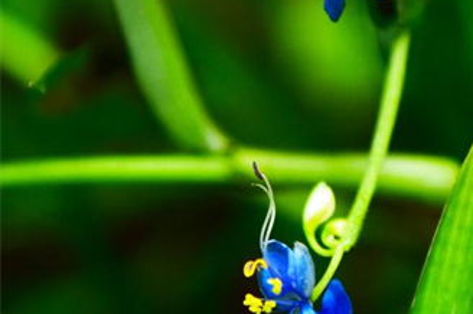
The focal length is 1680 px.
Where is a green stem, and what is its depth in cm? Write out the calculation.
Location: (375, 154)
Edges: (315, 298), (407, 30)
Span in the image = sqrt((407 - 315)^2 + (298 - 30)^2) = 283 px
Physical span: about 2.4 cm
Depth = focal length * physical span / span in the image = 1680 * 2.4 / 283 = 14.2 cm
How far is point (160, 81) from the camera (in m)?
0.172
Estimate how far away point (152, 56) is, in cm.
17.2
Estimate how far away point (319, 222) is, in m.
0.142
